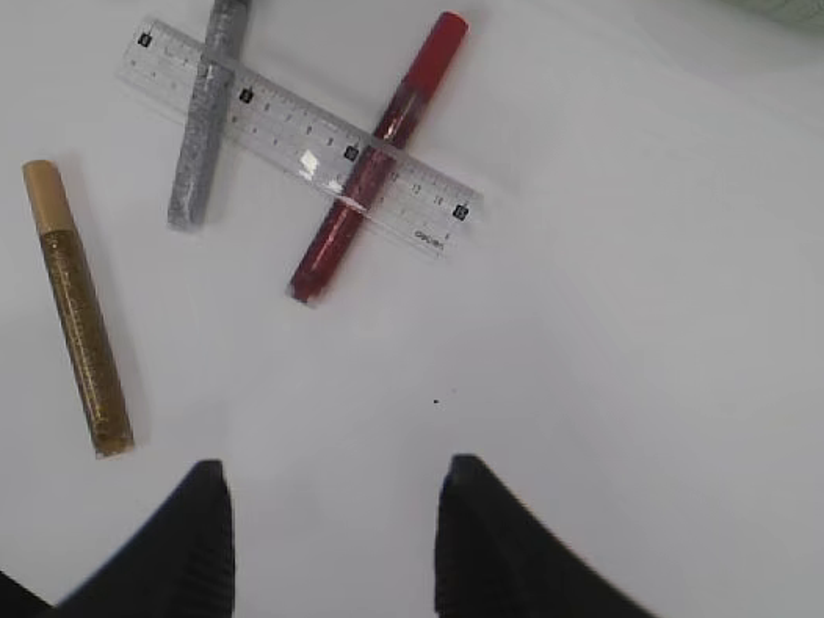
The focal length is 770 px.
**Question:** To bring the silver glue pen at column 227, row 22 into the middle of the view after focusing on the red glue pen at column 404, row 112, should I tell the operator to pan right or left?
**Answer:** left

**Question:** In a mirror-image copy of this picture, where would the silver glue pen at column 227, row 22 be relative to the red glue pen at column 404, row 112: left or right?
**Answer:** right

